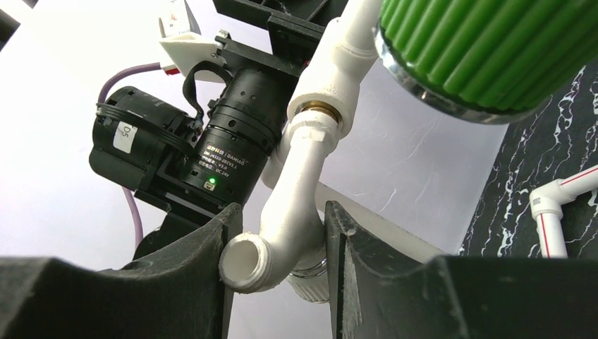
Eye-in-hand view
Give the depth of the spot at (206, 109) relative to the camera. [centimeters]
58.0 cm
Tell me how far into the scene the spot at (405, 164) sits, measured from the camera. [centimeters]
64.6 cm
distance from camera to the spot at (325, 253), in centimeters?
14.5 cm
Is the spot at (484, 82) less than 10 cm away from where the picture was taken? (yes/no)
yes
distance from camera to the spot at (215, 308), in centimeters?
10.2 cm
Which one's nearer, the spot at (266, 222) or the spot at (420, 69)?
the spot at (420, 69)
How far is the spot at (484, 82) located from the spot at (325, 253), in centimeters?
9.7 cm
